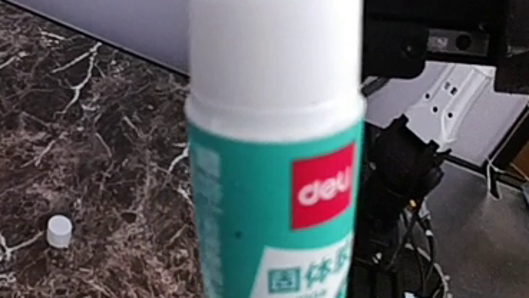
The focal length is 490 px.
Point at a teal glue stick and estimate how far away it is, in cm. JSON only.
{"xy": [274, 102], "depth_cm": 5.6}
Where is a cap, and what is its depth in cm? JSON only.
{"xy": [58, 227], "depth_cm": 42.2}
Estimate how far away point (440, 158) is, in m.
0.527
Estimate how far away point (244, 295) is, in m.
0.065
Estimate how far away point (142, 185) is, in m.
0.535
